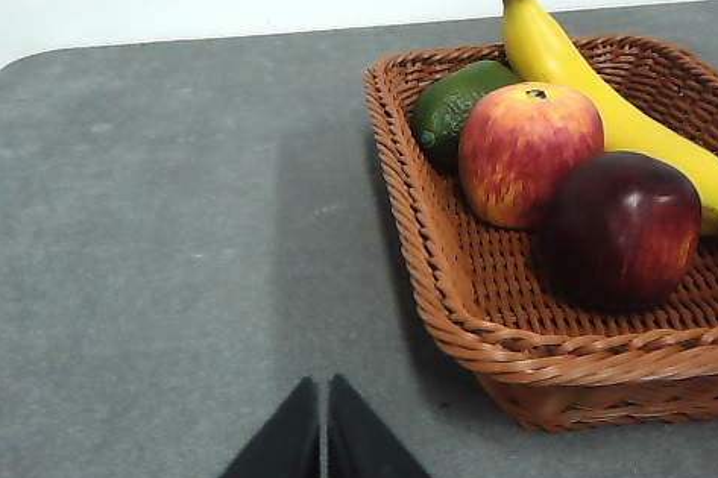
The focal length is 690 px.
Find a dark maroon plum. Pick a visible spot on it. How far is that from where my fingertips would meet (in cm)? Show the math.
Where the fingertips would meet: at (329, 396), depth ≈ 12.3 cm
Dark maroon plum: at (623, 229), depth ≈ 26.7 cm
Ahead = object depth − fingertip depth = 26.7 − 12.3 = 14.4 cm
Right of the fingertips ≈ 11.4 cm
Down from the fingertips ≈ -3.0 cm
Straight-line distance = √(ahead² + right² + down²) = √(14.4² + 11.4² + (-3.0)²) = 18.6 cm
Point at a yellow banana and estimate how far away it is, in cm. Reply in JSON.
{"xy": [638, 131], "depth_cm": 35.4}
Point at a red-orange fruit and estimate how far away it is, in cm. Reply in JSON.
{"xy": [529, 149], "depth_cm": 31.8}
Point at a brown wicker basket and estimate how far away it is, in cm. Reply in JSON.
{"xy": [541, 355], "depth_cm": 21.3}
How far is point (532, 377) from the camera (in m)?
0.209
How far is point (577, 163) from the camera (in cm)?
31.9
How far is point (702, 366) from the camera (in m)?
0.207
